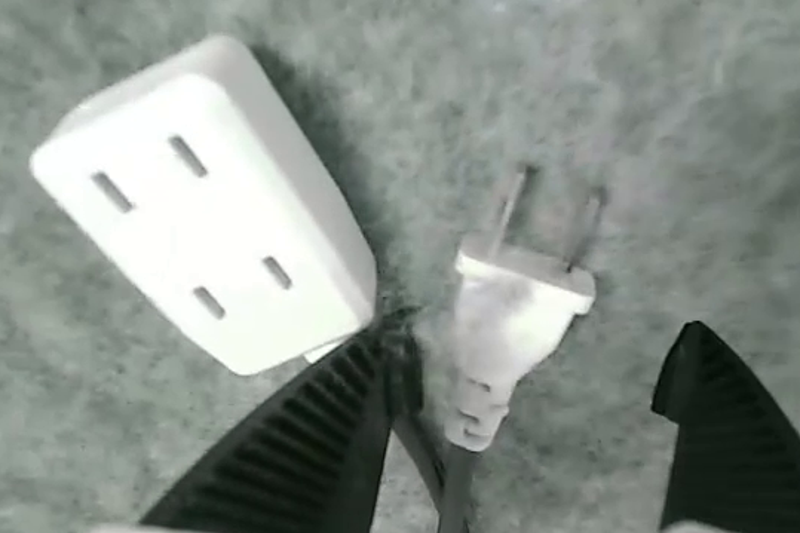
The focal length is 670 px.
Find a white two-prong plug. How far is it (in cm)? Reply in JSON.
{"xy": [520, 299], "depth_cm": 12.0}
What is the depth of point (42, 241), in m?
0.12
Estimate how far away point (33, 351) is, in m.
0.13
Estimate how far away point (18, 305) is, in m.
0.13
